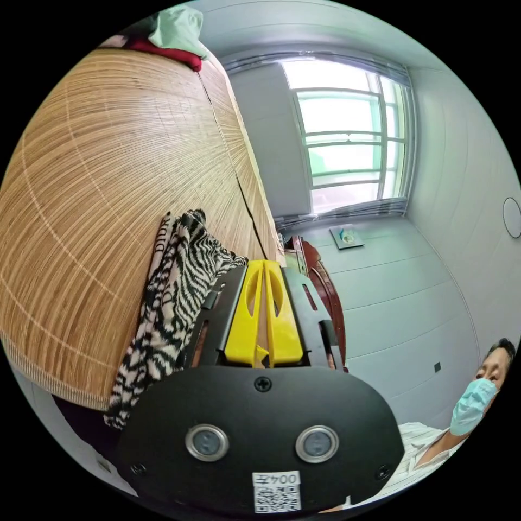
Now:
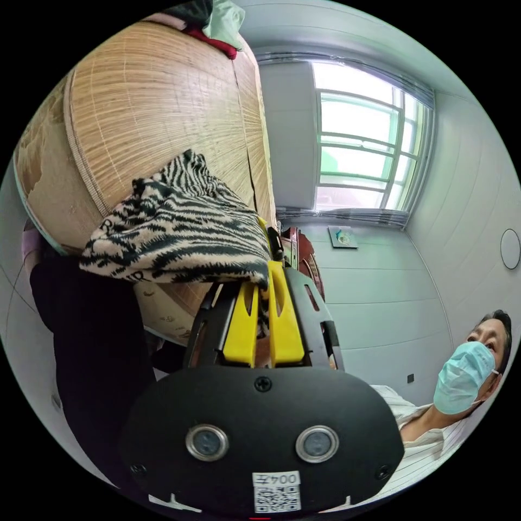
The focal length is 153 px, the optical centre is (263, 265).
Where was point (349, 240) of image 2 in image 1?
[353, 238]
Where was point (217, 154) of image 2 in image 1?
[205, 201]
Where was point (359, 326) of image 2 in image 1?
[378, 327]
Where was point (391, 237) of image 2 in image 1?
[393, 227]
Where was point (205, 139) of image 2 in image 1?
[185, 188]
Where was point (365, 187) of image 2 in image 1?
[359, 181]
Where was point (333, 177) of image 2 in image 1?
[325, 177]
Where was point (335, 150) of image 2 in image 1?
[322, 149]
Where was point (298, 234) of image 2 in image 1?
[301, 242]
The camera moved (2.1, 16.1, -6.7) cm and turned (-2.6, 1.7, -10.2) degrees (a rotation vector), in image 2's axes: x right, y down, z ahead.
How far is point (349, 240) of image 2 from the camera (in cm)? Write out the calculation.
Match in image 1: (353, 238)
Lens distortion: too large to triangulate
Estimated depth ≈ 257.9 cm
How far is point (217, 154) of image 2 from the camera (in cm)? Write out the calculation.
Match in image 1: (205, 201)
Lens distortion: too large to triangulate
Estimated depth ≈ 43.3 cm
